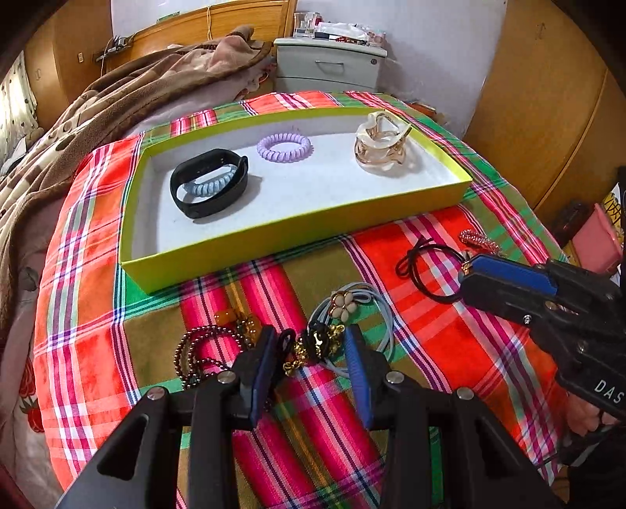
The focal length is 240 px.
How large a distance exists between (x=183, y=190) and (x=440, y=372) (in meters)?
0.23

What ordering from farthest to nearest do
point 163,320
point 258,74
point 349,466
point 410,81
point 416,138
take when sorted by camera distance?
point 410,81, point 258,74, point 416,138, point 163,320, point 349,466

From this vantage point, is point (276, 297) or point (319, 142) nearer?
point (276, 297)

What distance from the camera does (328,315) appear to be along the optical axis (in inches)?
4.96

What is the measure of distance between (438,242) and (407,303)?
0.221 ft

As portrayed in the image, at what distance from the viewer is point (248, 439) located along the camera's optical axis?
9.6 cm

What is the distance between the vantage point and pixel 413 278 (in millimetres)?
150

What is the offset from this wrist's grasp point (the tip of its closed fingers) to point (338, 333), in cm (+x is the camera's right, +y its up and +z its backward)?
(1.5, 0.2, 1.0)

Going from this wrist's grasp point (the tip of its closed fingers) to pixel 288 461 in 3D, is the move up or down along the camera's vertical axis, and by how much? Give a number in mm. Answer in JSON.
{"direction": "down", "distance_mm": 60}

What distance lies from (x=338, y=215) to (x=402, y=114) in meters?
0.30

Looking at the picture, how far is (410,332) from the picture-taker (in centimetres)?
13.1

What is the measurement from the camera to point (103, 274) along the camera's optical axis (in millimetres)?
133

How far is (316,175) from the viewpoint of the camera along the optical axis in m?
0.20

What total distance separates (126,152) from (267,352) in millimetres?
312

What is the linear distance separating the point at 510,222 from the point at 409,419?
26.5 cm

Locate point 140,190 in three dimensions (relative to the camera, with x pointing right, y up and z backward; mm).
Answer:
(-140, 65, -155)

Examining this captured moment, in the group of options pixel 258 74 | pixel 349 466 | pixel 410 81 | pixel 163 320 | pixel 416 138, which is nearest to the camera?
pixel 349 466

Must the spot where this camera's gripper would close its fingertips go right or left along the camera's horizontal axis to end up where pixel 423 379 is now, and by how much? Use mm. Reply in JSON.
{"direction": "right", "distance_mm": 64}

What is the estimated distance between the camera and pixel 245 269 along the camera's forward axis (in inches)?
5.69

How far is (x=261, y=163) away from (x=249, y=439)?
212 mm

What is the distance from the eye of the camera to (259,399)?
7.3 cm

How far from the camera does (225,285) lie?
137 mm

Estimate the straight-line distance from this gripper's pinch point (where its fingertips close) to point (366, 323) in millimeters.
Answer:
33

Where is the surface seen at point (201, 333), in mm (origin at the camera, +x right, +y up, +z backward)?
(-60, -36, -122)

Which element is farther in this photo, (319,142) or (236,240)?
(319,142)

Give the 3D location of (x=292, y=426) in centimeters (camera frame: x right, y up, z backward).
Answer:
(-0.9, -7.8, -10.2)

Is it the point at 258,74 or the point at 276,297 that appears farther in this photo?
the point at 258,74
